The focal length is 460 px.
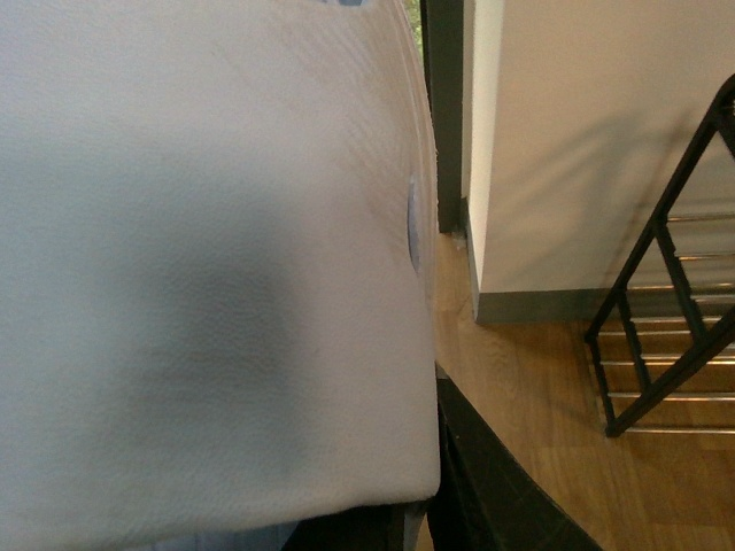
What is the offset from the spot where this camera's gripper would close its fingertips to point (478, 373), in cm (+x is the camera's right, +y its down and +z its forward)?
(17.7, 13.2, 66.2)

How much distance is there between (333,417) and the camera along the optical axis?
6.2 cm

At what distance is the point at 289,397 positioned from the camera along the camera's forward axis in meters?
0.060

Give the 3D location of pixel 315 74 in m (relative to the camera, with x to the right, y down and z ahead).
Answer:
(-0.007, -0.029, 0.064)

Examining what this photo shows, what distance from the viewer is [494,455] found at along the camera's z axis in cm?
7.1

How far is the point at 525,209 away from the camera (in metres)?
0.588

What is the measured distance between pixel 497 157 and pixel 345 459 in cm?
51.6

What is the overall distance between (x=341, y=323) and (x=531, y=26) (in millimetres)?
442

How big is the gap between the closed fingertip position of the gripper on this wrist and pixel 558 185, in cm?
51.9

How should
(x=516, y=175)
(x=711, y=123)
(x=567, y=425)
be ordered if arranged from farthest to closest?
(x=567, y=425), (x=516, y=175), (x=711, y=123)

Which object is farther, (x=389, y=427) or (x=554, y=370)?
(x=554, y=370)

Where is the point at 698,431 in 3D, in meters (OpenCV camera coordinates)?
(0.487, 0.219, 0.667)

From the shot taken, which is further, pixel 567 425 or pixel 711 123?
pixel 567 425

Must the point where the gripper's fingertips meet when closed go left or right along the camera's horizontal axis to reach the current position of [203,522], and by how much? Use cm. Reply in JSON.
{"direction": "left", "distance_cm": 2.9}

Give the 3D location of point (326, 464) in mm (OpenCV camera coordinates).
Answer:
(-5, 24, 60)

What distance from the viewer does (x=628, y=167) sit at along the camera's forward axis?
0.517 m

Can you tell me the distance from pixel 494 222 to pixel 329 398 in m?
0.585

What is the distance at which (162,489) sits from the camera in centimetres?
5.6

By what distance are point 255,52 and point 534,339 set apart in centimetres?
79.0

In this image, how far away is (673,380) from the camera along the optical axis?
47.1cm

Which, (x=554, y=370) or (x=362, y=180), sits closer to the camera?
(x=362, y=180)

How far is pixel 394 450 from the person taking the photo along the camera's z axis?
0.222 feet

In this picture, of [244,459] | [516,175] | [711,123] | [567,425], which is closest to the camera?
[244,459]

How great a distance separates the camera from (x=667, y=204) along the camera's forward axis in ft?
1.640

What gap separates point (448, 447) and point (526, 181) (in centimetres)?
53.3

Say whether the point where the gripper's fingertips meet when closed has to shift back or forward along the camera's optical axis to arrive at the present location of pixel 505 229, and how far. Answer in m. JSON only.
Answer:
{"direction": "forward", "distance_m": 0.521}
